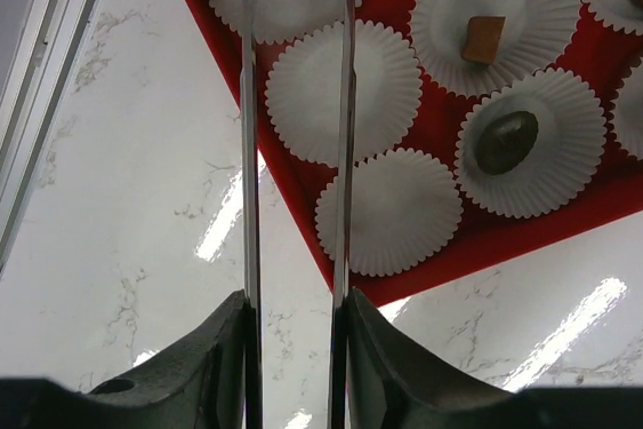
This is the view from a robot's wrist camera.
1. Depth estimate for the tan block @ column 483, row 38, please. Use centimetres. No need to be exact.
The z-distance from the camera to the tan block @ column 483, row 38 is 21 cm.
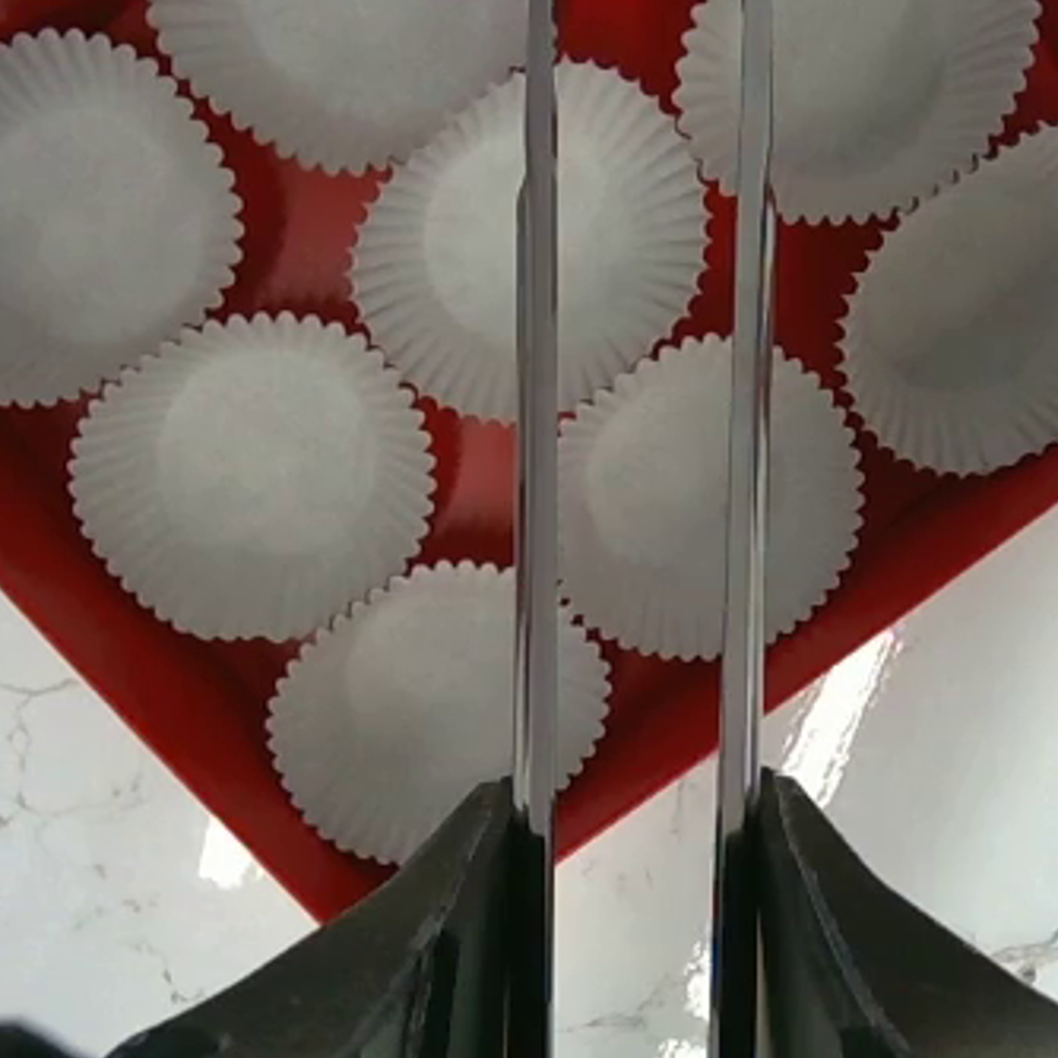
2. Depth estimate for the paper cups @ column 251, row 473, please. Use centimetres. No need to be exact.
The z-distance from the camera to the paper cups @ column 251, row 473 is 27 cm.
